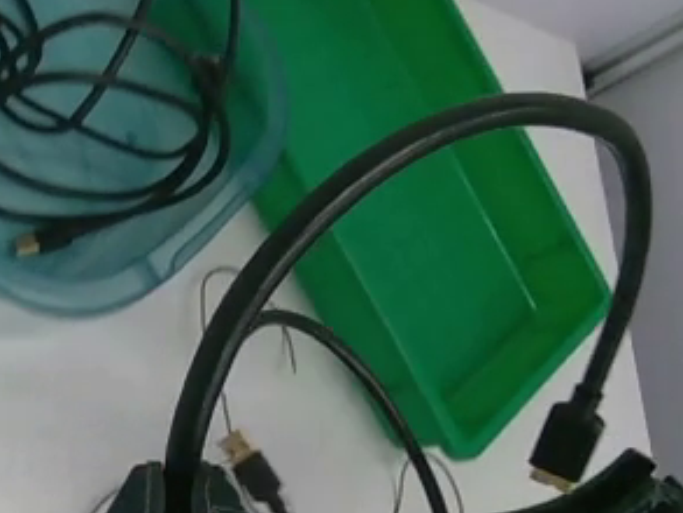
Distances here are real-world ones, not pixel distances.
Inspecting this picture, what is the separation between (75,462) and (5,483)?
4.2 cm

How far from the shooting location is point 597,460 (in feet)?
2.60

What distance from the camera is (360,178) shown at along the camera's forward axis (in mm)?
137

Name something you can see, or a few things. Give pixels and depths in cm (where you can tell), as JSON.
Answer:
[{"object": "black cable", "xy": [465, 115]}, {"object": "dark plug", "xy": [569, 434], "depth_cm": 26.4}]

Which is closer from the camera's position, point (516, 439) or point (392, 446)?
point (392, 446)

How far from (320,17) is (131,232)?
299 millimetres

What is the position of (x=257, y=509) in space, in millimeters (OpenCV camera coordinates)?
(-50, 152, 539)

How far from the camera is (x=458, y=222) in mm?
763

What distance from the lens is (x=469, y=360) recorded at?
71.8 centimetres

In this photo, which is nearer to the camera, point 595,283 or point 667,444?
point 595,283

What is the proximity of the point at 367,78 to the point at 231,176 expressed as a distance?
0.878 ft

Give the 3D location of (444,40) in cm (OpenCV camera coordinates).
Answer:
(7.5, -16.3, 75.4)

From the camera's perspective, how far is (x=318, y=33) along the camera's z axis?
2.382 ft

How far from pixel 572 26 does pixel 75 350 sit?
648 mm

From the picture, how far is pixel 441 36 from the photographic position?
754mm

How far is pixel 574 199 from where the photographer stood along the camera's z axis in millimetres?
899

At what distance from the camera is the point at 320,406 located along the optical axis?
0.60m

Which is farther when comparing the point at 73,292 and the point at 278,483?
the point at 278,483
